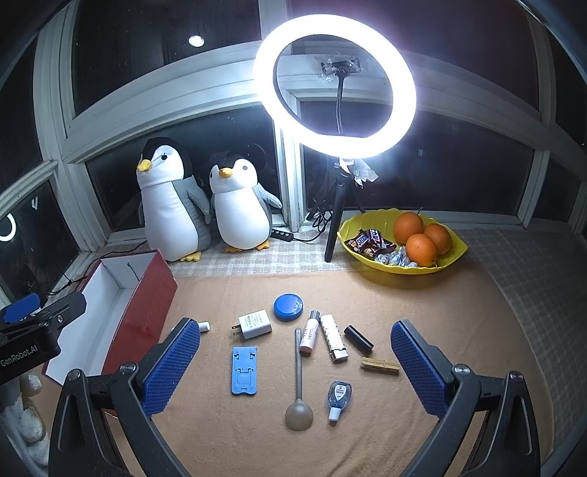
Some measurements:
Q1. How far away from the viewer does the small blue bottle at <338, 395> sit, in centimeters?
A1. 25.4 cm

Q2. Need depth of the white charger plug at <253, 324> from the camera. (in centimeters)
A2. 34.9 cm

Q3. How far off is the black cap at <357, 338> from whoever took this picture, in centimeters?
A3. 32.5 cm

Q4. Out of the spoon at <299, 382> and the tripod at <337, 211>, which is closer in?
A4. the spoon

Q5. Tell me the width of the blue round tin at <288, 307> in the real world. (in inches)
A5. 2.0 in

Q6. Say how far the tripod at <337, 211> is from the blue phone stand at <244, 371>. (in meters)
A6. 0.344 m

